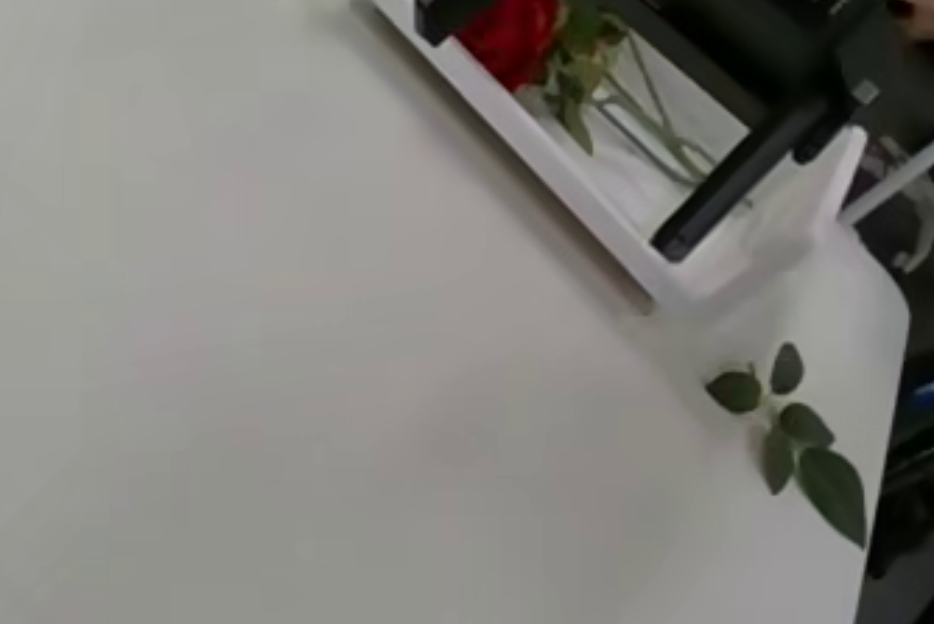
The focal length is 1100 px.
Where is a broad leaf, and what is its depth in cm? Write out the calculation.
Location: (834, 485)
Opposite edges: (801, 454), (866, 520)
Apparent span = sqrt((866 - 801)^2 + (520 - 454)^2) = 93 px
Actual span: about 6.3 cm
Distance from the camera = focal length * actual span / apparent span = 1100 * 6.3 / 93 = 74.5 cm
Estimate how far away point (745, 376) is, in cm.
77.1
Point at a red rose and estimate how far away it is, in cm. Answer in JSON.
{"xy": [513, 37], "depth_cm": 77.9}
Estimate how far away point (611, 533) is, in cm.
59.6
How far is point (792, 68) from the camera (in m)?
0.312
